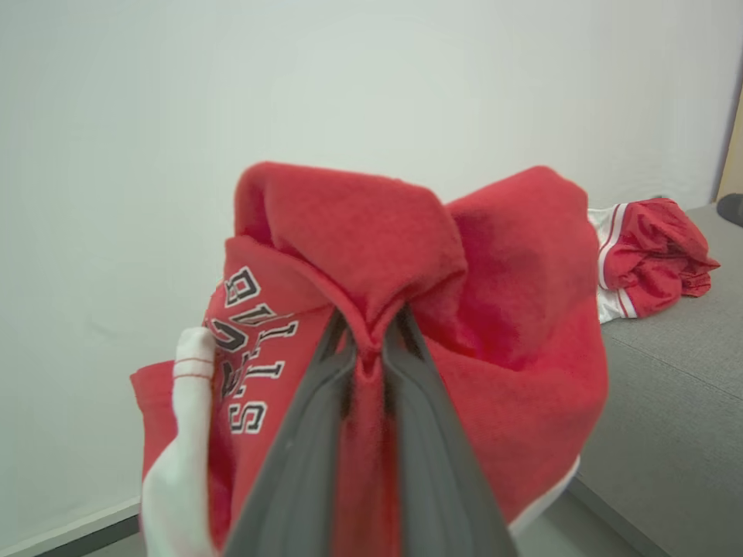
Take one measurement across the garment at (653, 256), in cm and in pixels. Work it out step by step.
Physical size ≈ 14.5 cm
Edge pixels: (646, 200), (661, 310)
Size in pixels = √((661 - 646)² + (310 - 200)²) = 111 px
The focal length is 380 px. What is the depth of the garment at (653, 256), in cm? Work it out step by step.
Depth = focal length · physical size / size in pixels = 380 · 14.5 / 111 = 49.6 cm
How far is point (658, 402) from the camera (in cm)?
42.5
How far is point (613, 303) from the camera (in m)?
0.500
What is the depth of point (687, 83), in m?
1.023
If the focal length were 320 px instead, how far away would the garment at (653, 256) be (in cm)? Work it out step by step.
Depth = focal length · physical size / size in pixels = 320 · 14.5 / 111 = 41.8 cm
